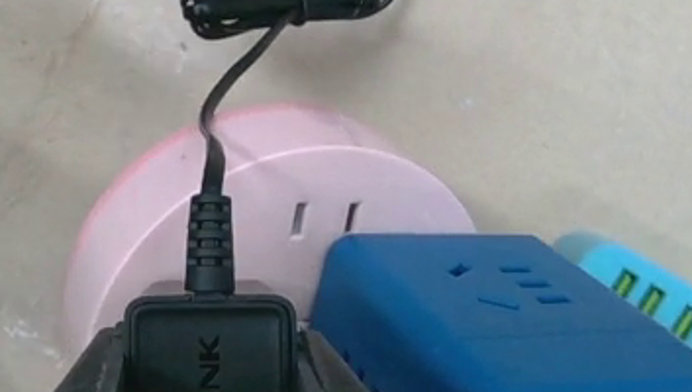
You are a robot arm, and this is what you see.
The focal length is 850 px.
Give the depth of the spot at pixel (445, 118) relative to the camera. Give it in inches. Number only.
11.7

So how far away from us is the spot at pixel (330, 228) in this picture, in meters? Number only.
0.189

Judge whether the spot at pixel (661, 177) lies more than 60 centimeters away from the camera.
No

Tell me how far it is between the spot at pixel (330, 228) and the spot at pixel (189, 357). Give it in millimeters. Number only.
70

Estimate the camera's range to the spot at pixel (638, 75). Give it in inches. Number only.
11.8

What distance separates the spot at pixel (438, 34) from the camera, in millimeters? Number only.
296

